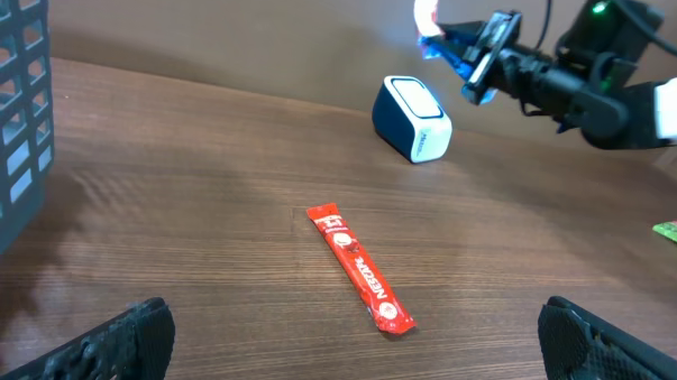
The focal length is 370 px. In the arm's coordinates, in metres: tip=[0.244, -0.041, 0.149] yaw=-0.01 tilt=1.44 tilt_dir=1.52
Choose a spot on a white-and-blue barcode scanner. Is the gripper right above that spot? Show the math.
White-and-blue barcode scanner: pixel (412, 118)
Where the gripper would land: below the picture
Error right in the picture ≈ 0.110 m
Error up in the picture ≈ 0.423 m
Picture right, in the arm's axes = (cos(yaw), sin(yaw)) = (cos(-0.01), sin(-0.01)) = (1.000, -0.010)
Picture up, in the arm's axes = (-sin(yaw), cos(yaw)) = (0.010, 1.000)
Move = error right × picture right + error up × picture up = 0.110 × (1.000, -0.010) + 0.423 × (0.010, 1.000) = (0.114, 0.422) m
Goal = tip + move = (0.244, -0.041) + (0.114, 0.422) = (0.358, 0.381) m
Length of the move = √(0.114² + 0.422²) = 0.437 m
Lined up (within 0.02 m)? 0.437 ≥ 0.02, so no
